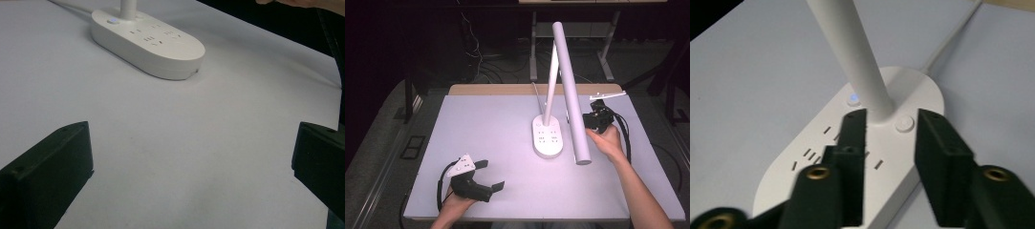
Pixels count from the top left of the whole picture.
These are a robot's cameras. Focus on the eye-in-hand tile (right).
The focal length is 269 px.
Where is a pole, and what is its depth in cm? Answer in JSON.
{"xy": [844, 31], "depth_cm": 14.4}
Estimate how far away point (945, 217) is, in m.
0.078
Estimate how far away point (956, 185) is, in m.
0.075
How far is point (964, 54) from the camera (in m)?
0.262
